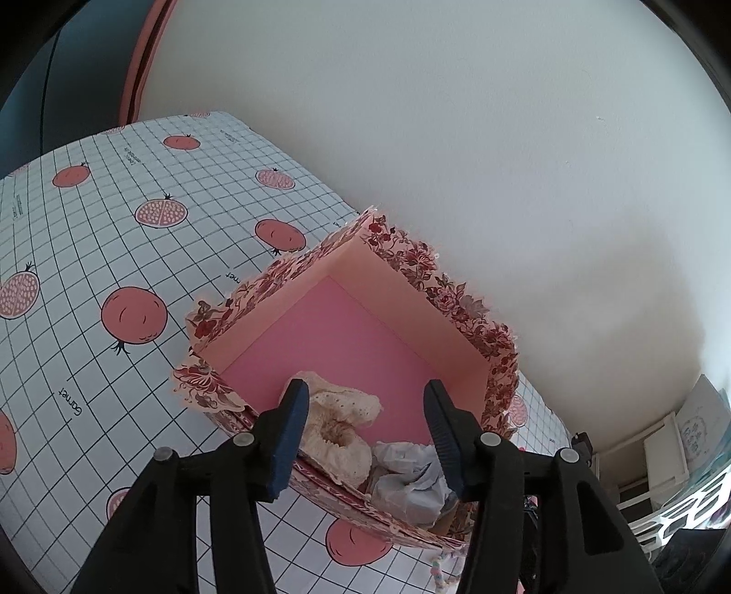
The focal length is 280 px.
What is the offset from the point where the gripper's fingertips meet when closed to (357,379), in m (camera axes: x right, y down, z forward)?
(-0.007, 0.033, 0.156)

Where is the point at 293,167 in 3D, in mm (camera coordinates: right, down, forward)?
(-135, -278, 469)

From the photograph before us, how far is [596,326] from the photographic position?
42.5 cm

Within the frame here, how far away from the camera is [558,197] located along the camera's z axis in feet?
1.193

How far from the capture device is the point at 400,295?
1.051 ft

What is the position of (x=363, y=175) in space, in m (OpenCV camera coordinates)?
(-0.001, -0.268, 0.499)

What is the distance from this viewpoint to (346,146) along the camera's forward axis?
48.2cm

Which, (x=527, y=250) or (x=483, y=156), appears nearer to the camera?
(x=483, y=156)

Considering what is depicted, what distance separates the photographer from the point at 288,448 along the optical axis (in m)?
0.080

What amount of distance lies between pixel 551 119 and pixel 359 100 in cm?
35.0

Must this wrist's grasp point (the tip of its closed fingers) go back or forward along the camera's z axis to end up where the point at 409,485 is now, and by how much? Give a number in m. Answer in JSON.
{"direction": "forward", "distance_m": 0.047}

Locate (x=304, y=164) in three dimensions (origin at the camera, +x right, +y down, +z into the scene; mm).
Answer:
(-129, -320, 532)

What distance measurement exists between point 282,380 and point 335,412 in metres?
0.068

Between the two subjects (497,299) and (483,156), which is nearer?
(483,156)

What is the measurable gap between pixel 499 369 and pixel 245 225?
1.153 feet

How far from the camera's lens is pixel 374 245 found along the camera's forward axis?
0.299 metres

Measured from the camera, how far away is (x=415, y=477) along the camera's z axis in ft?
0.610

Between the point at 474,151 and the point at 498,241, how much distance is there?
0.166m

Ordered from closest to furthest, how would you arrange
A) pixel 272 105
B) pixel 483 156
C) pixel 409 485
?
pixel 409 485 → pixel 483 156 → pixel 272 105

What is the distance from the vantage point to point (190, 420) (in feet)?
0.591

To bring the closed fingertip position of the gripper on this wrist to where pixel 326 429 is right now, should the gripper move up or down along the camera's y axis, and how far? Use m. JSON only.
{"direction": "down", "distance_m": 0.054}

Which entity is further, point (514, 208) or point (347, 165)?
point (347, 165)

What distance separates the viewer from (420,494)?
0.545 feet

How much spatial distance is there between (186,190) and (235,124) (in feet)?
0.986

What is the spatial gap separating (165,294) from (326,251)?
163 millimetres

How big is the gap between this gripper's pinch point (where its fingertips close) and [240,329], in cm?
11.0

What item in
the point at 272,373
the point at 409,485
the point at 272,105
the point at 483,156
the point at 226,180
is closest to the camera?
the point at 409,485
